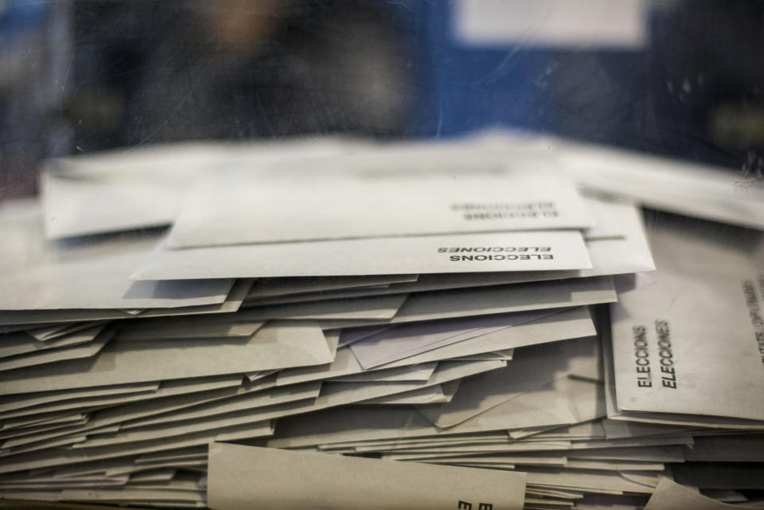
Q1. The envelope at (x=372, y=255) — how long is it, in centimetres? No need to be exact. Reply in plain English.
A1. The true length of the envelope at (x=372, y=255), not its pixel size, is 16 cm.

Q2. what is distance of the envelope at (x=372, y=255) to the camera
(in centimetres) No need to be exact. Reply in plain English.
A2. From the viewpoint of this photo, the envelope at (x=372, y=255) is 31 cm away.

